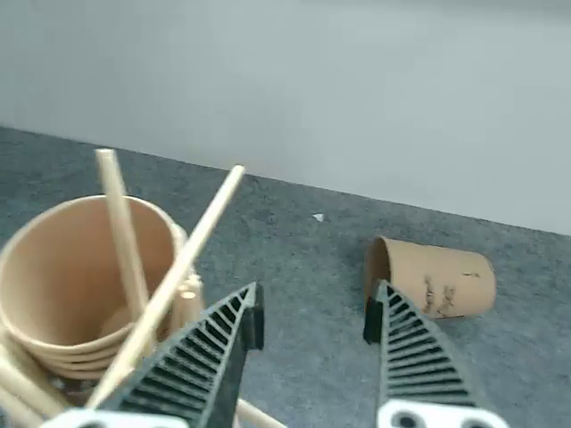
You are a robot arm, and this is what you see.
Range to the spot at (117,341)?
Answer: 15.1 cm.
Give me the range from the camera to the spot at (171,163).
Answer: 52.8 cm.
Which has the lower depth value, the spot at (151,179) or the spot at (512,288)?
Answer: The spot at (512,288).
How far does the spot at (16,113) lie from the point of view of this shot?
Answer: 60.0 cm.
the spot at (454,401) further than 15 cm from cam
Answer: No.
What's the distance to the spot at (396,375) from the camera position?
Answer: 8.6 cm.
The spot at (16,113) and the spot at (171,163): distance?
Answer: 27.7 cm.
